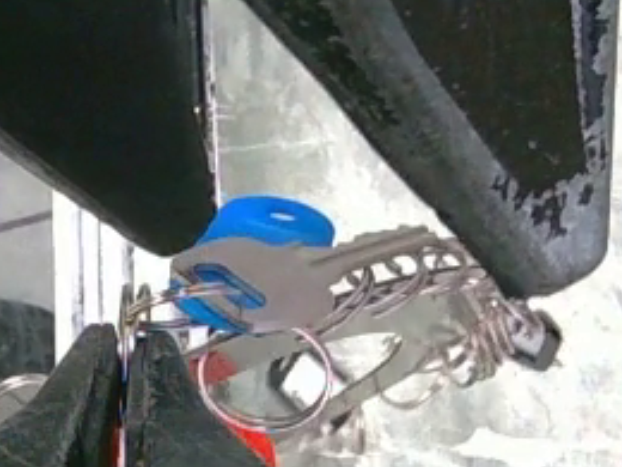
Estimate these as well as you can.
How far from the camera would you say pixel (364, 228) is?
approx. 42.8 centimetres

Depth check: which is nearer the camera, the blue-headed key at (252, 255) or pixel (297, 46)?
pixel (297, 46)

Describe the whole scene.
Keys and metal rings hang together in a cluster, with blue and red pieces among them. Dark, worn gripper parts reach in from the top and the lower left. The background is a pale, mottled surface.

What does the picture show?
A bunch of keys and metal rings, one key with a blue head, near dark gripper jaws.

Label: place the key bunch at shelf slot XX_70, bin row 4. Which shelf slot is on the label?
The shelf slot is XX_70.

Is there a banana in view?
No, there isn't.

